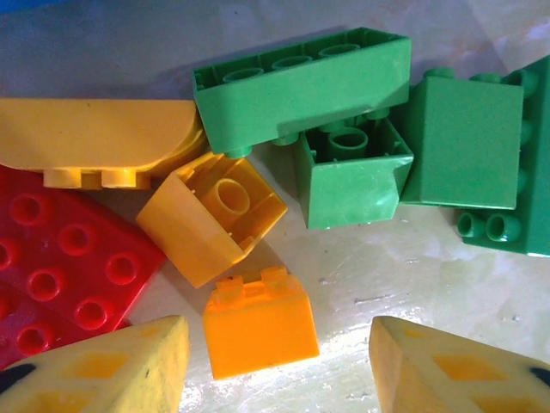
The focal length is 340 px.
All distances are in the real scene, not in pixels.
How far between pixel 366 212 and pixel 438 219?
0.040 m

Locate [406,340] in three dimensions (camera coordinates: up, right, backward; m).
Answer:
(-0.030, 0.029, -0.074)

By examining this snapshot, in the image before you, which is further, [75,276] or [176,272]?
[176,272]

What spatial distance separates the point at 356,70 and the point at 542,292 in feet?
0.403

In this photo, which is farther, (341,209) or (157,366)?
(341,209)

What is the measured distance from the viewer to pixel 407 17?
0.133m

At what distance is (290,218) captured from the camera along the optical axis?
12.9 centimetres

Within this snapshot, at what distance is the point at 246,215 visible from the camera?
0.367 feet

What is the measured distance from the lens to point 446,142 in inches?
4.00

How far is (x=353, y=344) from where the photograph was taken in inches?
5.19

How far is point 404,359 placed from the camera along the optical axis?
0.070 metres

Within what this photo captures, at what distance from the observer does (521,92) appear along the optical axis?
104 mm

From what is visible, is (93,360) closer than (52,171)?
Yes

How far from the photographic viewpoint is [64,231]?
99mm

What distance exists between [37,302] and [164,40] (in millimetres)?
98

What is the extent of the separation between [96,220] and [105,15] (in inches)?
3.03

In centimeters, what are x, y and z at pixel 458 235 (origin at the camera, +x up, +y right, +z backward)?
(-1.2, 7.4, -13.6)

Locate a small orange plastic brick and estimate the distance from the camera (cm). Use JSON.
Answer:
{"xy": [259, 330], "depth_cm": 9.7}
